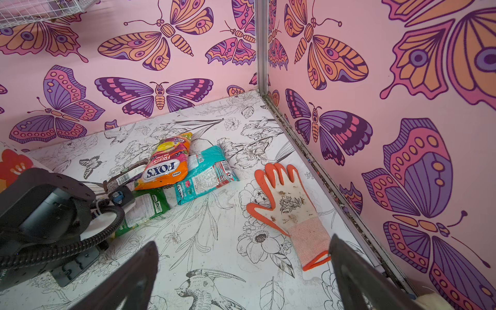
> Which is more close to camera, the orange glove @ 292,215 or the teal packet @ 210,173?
The orange glove is closer to the camera.
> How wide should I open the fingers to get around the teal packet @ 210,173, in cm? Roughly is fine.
Around 14 cm across.
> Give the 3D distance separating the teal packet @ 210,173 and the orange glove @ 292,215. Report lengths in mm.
205 mm
